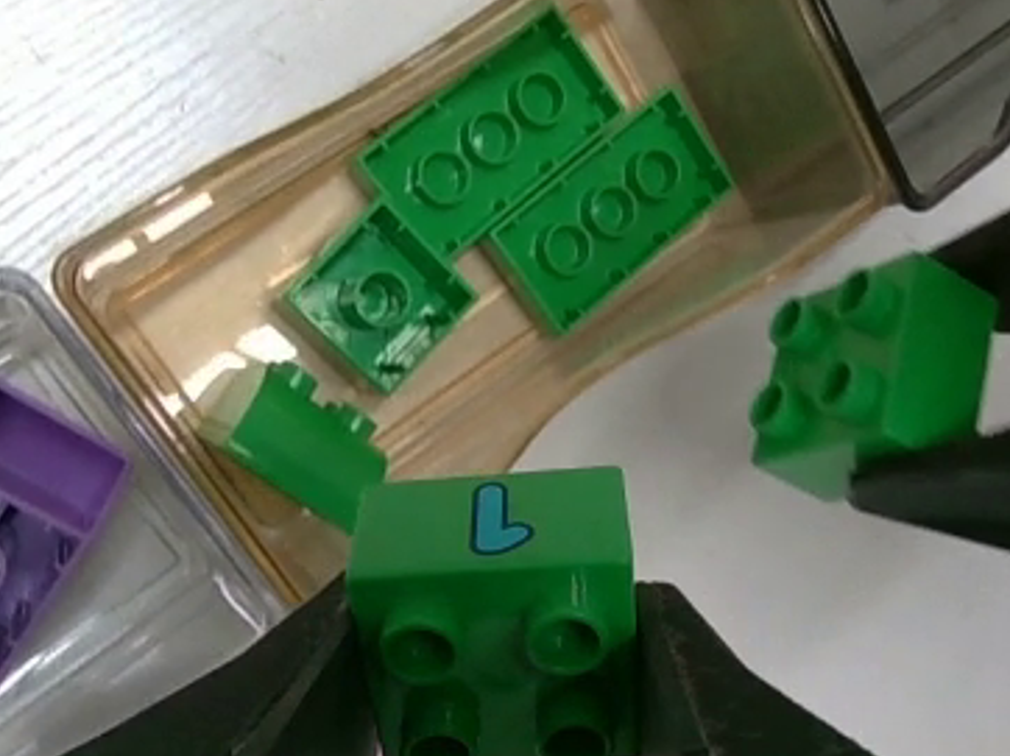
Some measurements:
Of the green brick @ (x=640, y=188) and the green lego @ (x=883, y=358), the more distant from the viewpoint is the green brick.
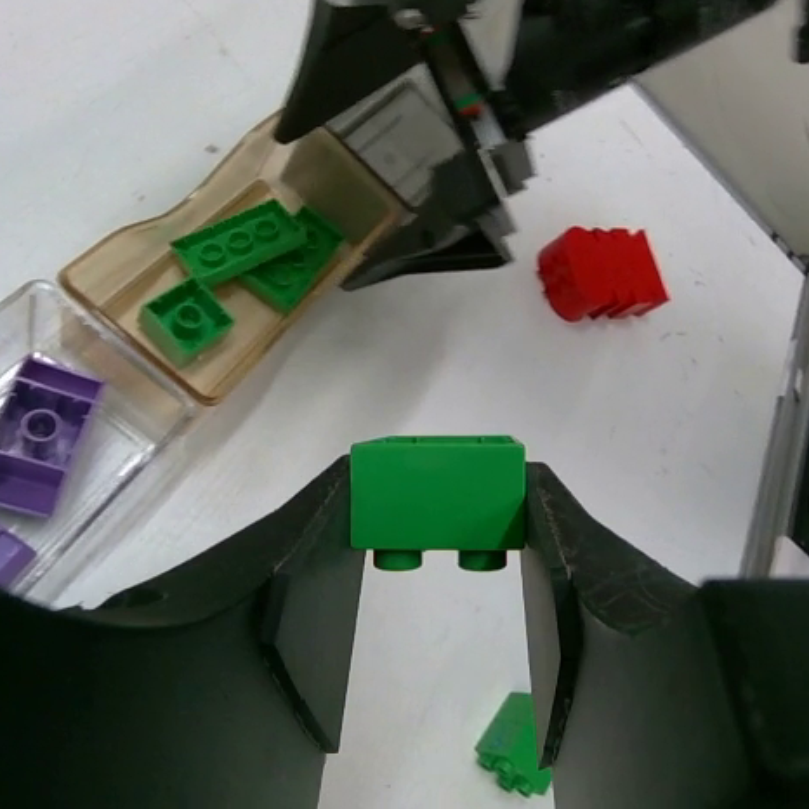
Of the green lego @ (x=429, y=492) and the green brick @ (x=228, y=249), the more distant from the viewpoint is the green brick.
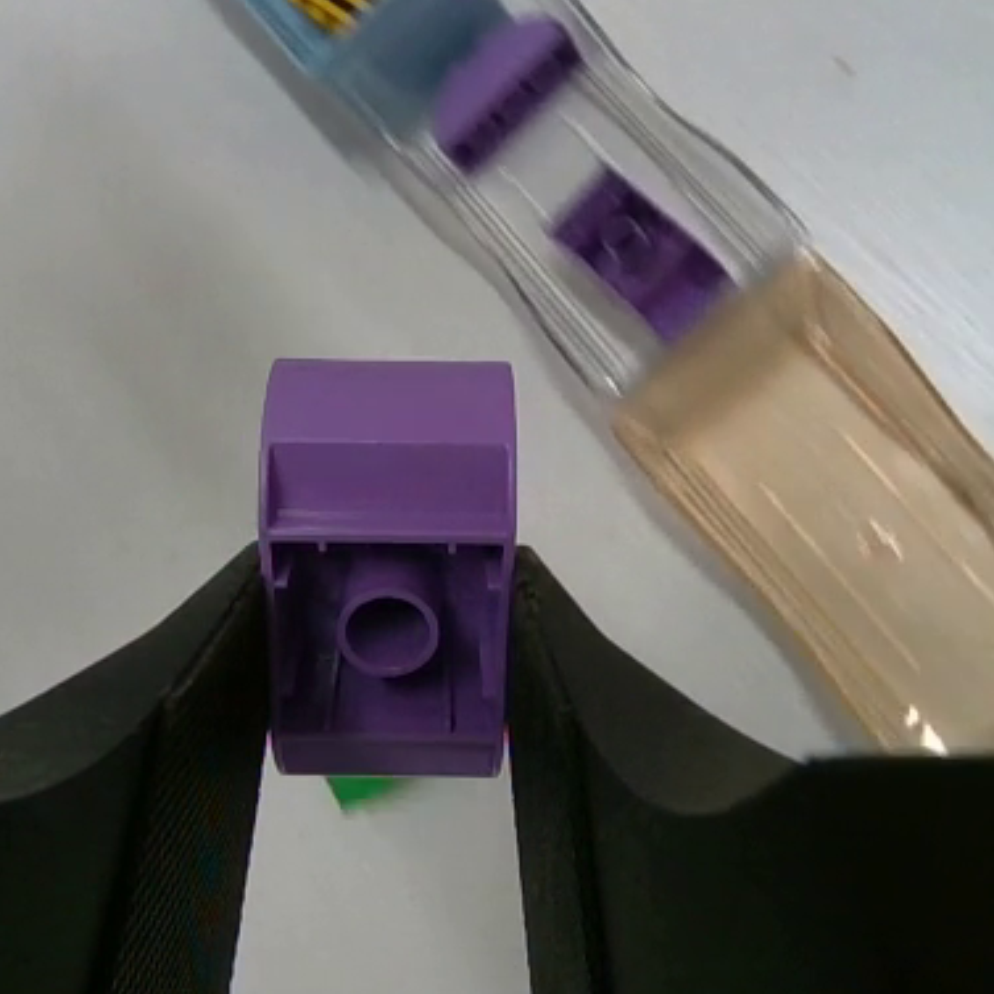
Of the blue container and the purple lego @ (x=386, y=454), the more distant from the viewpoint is the blue container.
